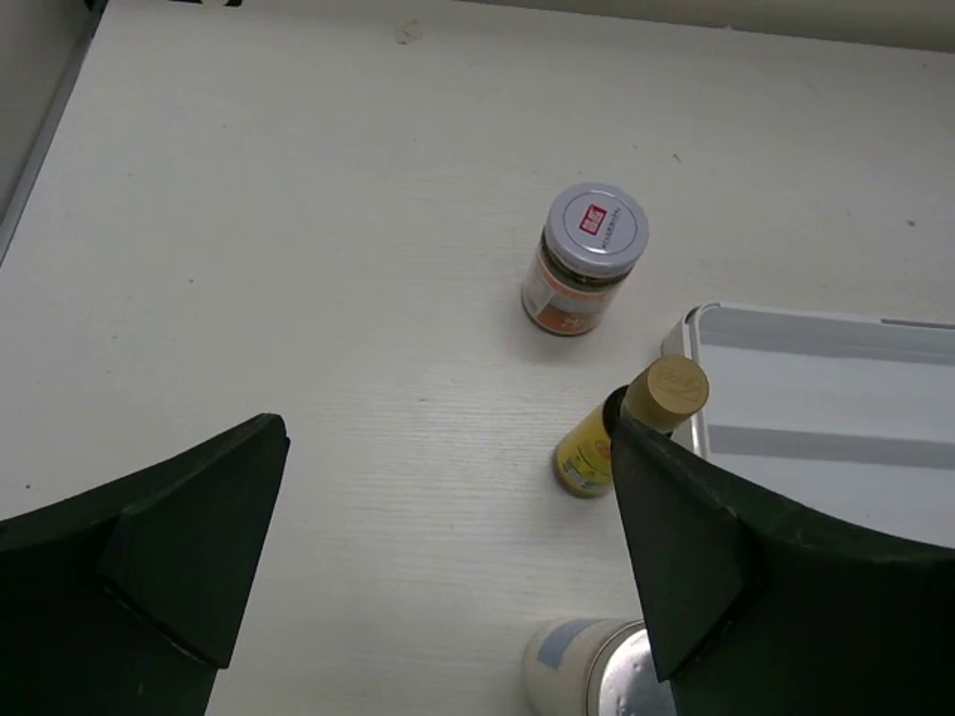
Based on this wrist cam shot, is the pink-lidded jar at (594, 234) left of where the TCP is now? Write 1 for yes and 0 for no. 0
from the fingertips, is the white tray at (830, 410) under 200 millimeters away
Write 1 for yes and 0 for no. 0
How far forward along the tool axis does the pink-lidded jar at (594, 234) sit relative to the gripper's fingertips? Roughly 0.196 meters
